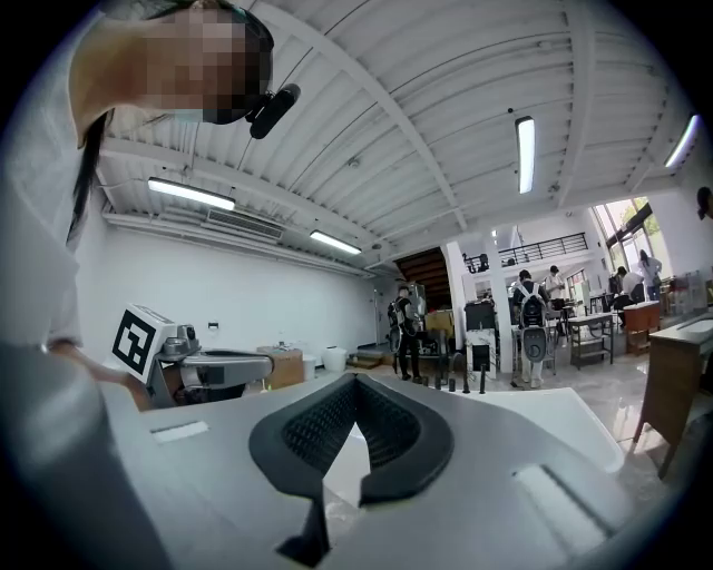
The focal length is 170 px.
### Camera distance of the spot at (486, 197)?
Looks like 2.0 metres.

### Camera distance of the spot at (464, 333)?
Looks like 3.1 metres.

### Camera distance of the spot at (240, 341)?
Looks like 2.5 metres.

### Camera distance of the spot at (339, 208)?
Looks like 2.5 metres.

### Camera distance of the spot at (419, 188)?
Looks like 2.1 metres.

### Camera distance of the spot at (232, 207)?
Looks like 1.7 metres.

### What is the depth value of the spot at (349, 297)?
I'd say 4.6 metres.

